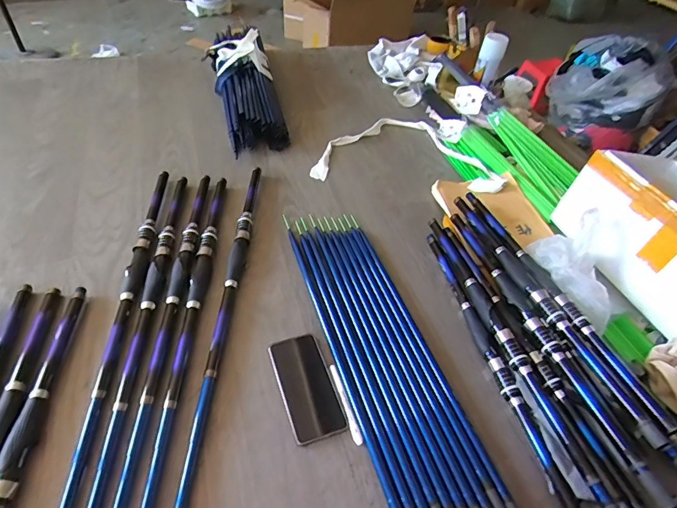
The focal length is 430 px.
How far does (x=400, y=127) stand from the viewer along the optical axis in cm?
119.1

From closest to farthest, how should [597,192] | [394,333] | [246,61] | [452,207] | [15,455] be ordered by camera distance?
[15,455] < [394,333] < [597,192] < [452,207] < [246,61]

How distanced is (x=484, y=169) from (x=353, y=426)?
28.20 inches

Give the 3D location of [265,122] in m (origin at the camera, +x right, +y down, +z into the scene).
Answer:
(-0.172, -0.312, 1.024)

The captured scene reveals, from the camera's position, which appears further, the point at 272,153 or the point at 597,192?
the point at 272,153

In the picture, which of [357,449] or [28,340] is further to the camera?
[28,340]

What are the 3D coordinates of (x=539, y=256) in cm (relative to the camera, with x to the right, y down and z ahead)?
(35.6, 0.4, 76.6)

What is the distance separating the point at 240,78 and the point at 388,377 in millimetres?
901

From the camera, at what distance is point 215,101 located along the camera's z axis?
1179mm

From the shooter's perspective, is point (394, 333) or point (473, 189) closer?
point (394, 333)

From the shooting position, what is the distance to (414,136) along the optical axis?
3.821 ft

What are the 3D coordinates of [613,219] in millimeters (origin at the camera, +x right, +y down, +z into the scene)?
(475, -60, 747)

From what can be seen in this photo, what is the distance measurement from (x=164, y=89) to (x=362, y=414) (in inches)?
42.16

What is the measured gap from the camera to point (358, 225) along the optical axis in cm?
89.4

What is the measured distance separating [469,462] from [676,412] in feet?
1.087

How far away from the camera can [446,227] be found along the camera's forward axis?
0.879m

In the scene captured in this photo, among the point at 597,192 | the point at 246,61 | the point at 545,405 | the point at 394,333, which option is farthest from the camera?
the point at 246,61

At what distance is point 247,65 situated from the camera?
1193 mm

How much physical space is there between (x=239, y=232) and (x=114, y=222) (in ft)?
0.816

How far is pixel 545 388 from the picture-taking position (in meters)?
0.635

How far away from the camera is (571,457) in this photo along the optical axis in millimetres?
567

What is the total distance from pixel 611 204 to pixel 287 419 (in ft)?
2.149

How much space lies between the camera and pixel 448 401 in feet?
2.087
